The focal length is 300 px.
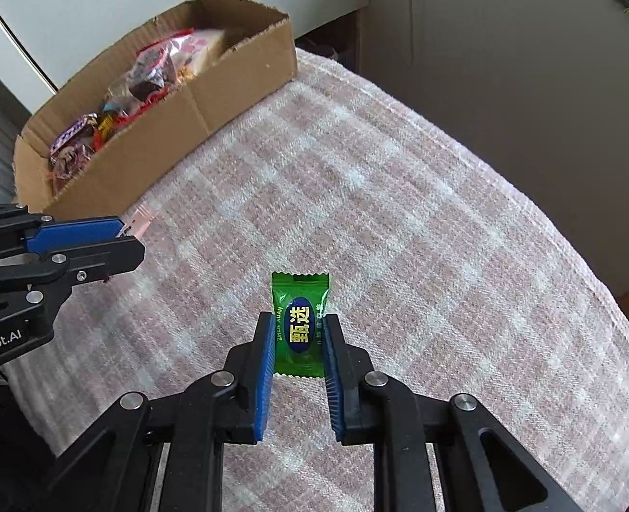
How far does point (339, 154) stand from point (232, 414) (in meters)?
0.18

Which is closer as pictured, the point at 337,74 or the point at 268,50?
the point at 268,50

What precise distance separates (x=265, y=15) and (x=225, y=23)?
8.4cm

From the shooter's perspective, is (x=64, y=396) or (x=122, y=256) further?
(x=64, y=396)

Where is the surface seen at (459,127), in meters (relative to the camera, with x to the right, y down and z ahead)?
(0.346, -0.295, 0.587)

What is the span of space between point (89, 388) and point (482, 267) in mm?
284

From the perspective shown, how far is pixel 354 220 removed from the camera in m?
0.18

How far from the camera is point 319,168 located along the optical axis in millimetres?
197

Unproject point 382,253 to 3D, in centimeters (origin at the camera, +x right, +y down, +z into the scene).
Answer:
(4.1, -0.2, 17.7)

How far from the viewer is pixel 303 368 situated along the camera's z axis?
0.390ft

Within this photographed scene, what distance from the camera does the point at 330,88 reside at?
0.725 ft

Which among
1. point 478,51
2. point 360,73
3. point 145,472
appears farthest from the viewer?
point 360,73

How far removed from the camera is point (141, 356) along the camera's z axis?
0.16 metres

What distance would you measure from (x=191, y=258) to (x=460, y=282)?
173 millimetres

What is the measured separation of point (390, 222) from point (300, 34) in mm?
481

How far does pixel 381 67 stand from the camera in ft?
2.05

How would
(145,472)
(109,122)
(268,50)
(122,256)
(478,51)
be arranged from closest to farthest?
1. (145,472)
2. (122,256)
3. (268,50)
4. (109,122)
5. (478,51)

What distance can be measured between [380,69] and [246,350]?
75.9 cm

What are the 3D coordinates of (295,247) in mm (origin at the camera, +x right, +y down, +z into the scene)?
(-12, -5, 181)

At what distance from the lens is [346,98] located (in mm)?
217

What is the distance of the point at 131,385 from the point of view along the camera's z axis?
0.15 metres

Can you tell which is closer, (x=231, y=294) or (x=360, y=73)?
(x=231, y=294)

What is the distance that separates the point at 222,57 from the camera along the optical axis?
0.513ft
